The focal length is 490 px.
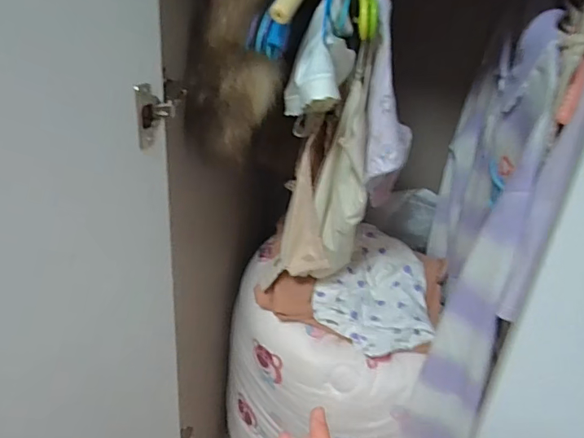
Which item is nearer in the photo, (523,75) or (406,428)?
(523,75)

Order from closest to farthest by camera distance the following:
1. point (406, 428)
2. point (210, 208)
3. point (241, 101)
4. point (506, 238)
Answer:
point (506, 238)
point (241, 101)
point (406, 428)
point (210, 208)

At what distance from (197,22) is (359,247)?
0.466 metres

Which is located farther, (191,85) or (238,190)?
(238,190)

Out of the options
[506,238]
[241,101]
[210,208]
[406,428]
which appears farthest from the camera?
[210,208]

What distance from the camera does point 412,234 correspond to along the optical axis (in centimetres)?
96.0

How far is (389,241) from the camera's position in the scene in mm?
881

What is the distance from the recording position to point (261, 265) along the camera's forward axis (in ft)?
2.771

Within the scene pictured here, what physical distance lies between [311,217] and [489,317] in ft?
0.909

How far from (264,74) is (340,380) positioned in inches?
18.38

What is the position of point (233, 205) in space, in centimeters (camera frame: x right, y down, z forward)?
(-11.3, -2.6, 94.8)

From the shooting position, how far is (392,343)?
2.504 feet

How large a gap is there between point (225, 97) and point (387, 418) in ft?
1.796

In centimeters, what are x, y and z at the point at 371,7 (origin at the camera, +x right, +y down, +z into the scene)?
(8.5, -22.4, 51.6)

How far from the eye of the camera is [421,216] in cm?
94.6

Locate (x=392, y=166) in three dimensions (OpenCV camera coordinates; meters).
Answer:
(0.117, -0.062, 0.569)

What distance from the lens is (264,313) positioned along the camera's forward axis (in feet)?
2.623

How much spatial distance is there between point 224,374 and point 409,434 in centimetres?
40.9

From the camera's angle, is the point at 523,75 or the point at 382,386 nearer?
the point at 523,75

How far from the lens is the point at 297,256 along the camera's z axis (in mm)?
743

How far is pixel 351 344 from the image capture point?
2.516 feet

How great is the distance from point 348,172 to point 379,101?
124 millimetres

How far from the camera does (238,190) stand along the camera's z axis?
941 millimetres
